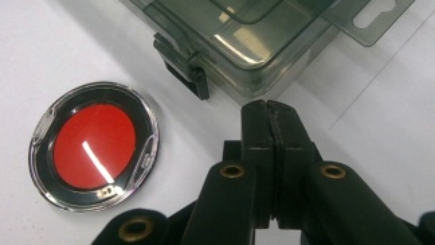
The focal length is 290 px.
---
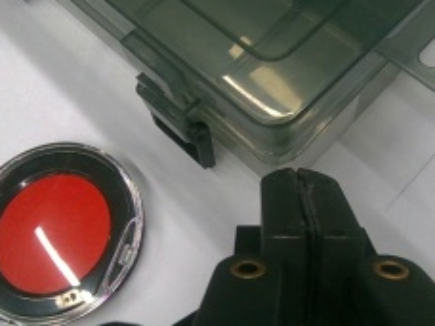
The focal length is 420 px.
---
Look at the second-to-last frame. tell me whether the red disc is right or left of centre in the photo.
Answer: Left.
